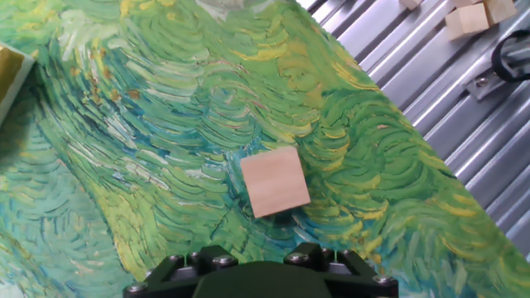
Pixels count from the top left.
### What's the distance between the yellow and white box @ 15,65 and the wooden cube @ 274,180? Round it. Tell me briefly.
Looks like 29 centimeters.

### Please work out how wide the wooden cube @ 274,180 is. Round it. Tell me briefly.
Roughly 6 centimeters.

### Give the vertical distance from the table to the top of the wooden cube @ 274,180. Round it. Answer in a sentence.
It reaches 6 centimeters.

